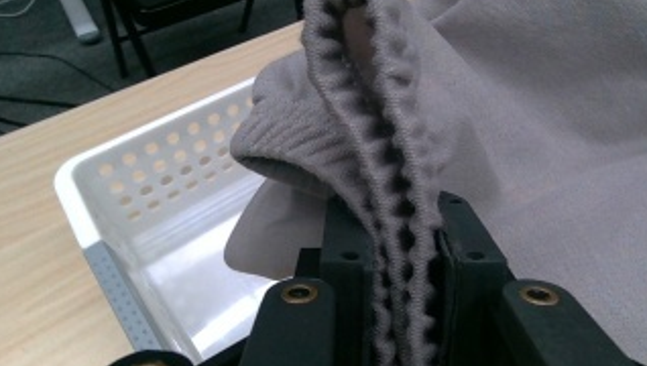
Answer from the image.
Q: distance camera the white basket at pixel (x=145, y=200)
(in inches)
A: 12.4in
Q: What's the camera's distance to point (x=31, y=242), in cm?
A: 33.3cm
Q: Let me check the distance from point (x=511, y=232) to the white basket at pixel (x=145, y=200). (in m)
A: 0.265m
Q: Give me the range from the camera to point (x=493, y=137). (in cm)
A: 13.7cm
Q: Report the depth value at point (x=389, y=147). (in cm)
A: 8.8cm
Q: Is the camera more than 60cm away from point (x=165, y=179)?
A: no
